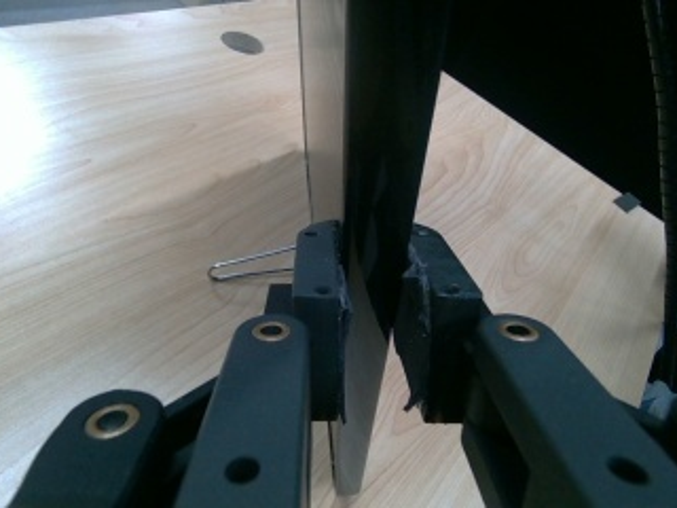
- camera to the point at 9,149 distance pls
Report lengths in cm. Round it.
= 31
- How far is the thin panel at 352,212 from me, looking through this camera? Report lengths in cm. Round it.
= 8
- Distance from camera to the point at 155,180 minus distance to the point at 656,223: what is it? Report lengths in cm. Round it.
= -22
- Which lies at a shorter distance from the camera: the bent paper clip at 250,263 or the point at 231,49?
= bent paper clip at 250,263
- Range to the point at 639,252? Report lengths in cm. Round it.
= 50
